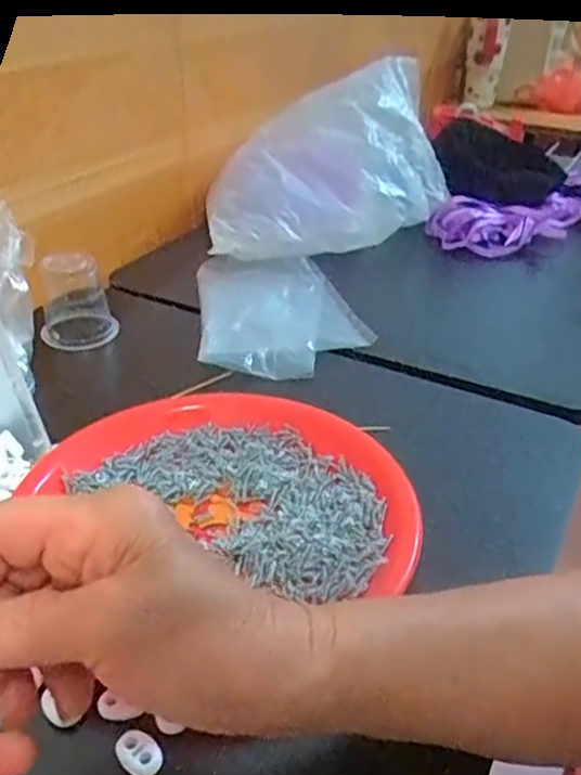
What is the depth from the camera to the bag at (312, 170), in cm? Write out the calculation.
Opposite edges: (206, 197), (447, 195)
Actual size across the line of sight ≈ 25.4 cm
Size in the image = √((447 − 206)² + (197 − 195)²) = 241 px
Focal length ≈ 680 px
Depth = focal length × actual size ÷ size in the image = 680 × 25.4 ÷ 241 = 71.7 cm
